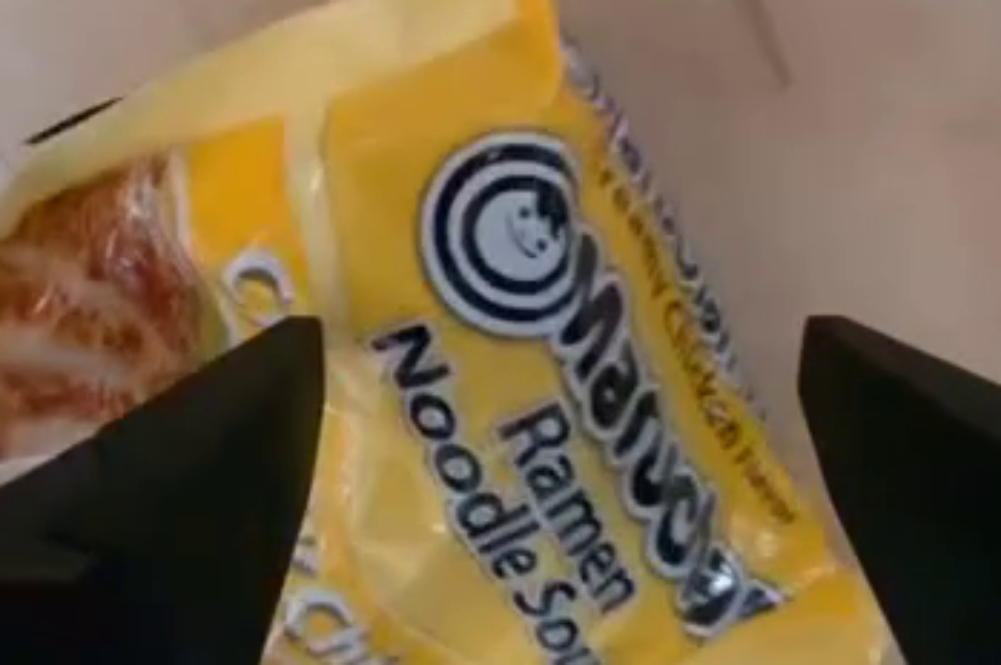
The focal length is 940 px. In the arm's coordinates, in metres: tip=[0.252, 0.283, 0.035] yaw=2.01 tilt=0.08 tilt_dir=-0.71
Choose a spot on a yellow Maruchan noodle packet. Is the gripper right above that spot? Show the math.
Yellow Maruchan noodle packet: pixel (534, 359)
Where the gripper would land: (582, 344)
Error right in the image ~ -0.005 m
Error up in the image ~ -0.002 m
Image right, in the arm's axes = (cos(yaw), sin(yaw)) = (cos(2.01), sin(2.01)) = (-0.425, 0.905)
Image up, in the arm's axes = (-sin(yaw), cos(yaw)) = (-0.905, -0.425)
Move = error right * image right + error up * image up = -0.005 * (-0.425, 0.905) + (-0.002) * (-0.905, -0.425) = (0.004, -0.004) m
Target = tip + move = (0.252, 0.283) + (0.004, -0.004) = (0.256, 0.279) m
Length of the move = sqrt(0.004**2 + (-0.004)**2) = 0.006 m
Lined up (within 0.02 m)? 0.006 < 0.02, so yes
